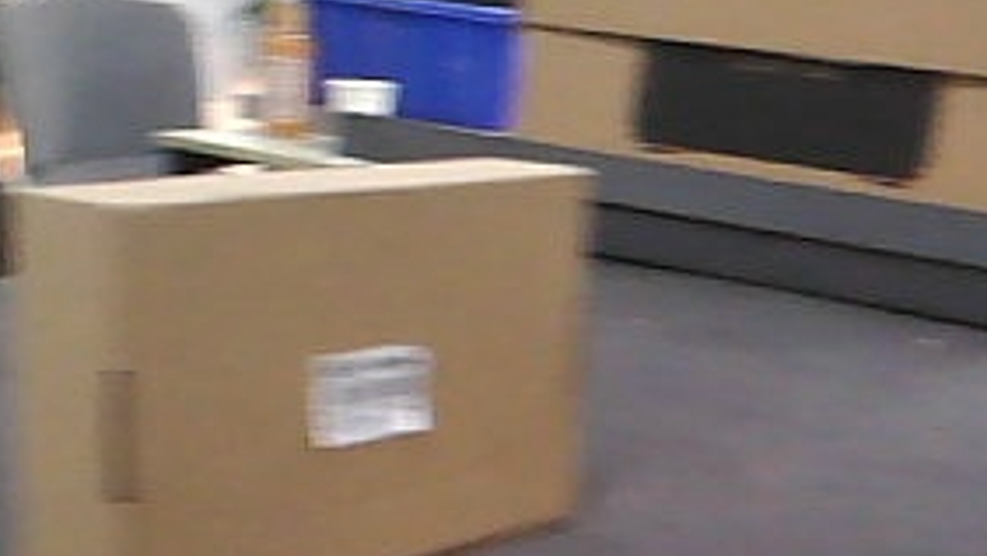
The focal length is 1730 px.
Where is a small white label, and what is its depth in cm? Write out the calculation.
Position in the image: (369, 393)
Edges: (364, 351), (378, 437)
Size in pixels = √((378 − 364)² + (437 − 351)²) = 87 px
Physical size ≈ 3.2 cm
Distance = focal length × physical size ÷ size in pixels = 1730 × 3.2 ÷ 87 = 63.6 cm
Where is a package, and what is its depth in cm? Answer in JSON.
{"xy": [299, 393], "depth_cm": 58.6}
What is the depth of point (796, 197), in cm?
119.4
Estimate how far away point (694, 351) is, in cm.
101.8
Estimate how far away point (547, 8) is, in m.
1.34
